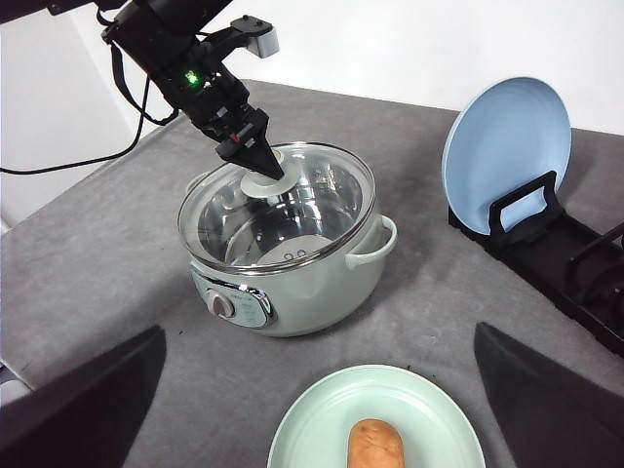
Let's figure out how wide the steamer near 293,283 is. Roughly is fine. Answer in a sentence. The estimated width of the steamer near 293,283 is 23 cm.
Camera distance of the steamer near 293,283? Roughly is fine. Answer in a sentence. The camera is separated from the steamer near 293,283 by 46 cm.
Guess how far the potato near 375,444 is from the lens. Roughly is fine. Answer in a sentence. The distance from the camera to the potato near 375,444 is 40 cm.
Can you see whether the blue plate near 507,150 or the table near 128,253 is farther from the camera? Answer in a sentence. Of the blue plate near 507,150 and the table near 128,253, the one sitting further away is the table.
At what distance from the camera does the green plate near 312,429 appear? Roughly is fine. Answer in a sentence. The green plate near 312,429 lies at roughly 46 cm from the camera.
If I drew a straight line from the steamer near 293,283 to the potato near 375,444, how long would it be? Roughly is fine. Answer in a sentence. In the real scene, the steamer near 293,283 and the potato near 375,444 are separated by 17 cm, point to point.
